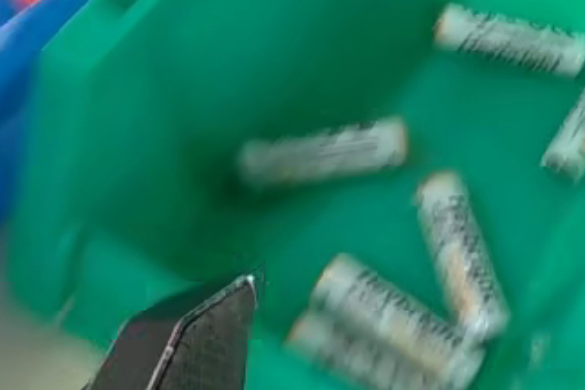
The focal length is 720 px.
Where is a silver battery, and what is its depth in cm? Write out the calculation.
Location: (367, 302)
Endpoints: (321, 274), (478, 368)
Size in the image = sqrt((478 - 321)**2 + (368 - 274)**2) = 183 px
Actual size ~ 4.8 cm
Distance = focal length * actual size / size in the image = 720 * 4.8 / 183 = 18.9 cm
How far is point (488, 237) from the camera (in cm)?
21.7
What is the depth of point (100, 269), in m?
0.155
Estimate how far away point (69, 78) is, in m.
0.135
